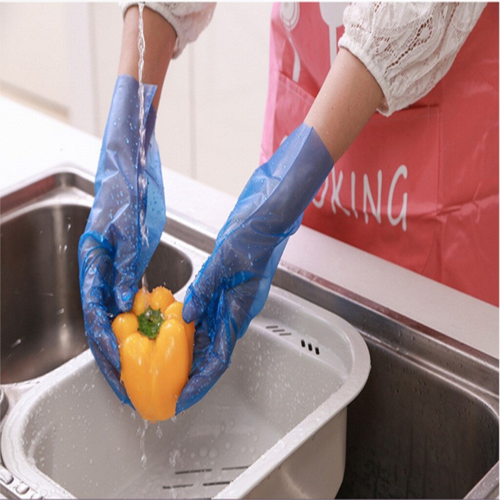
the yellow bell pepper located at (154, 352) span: 10 centimeters
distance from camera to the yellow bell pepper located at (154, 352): 89 centimeters
